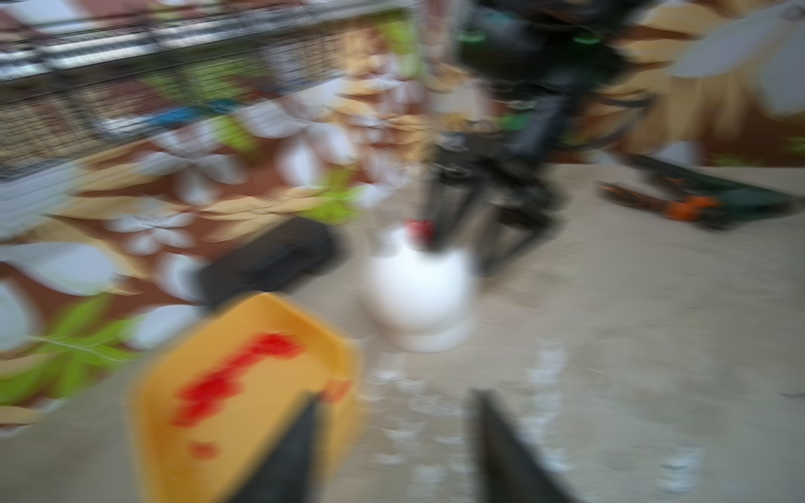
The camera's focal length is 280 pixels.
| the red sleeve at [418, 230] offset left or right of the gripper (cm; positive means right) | +1.7 |
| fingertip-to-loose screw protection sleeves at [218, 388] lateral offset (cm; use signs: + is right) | -21.6 |
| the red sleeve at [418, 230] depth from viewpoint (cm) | 27.1 |
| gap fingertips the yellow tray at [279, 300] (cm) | 29.6 |
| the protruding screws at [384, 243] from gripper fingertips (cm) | 19.5 |
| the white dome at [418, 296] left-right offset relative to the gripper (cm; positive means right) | +1.7 |
